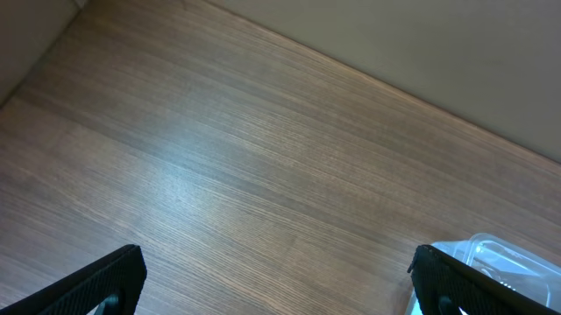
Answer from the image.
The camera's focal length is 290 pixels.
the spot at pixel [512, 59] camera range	32.6 centimetres
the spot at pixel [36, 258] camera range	37.0 centimetres
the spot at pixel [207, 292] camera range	37.2 centimetres
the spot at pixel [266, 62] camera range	46.2 centimetres
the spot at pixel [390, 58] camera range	41.5 centimetres
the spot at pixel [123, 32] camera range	46.2 centimetres
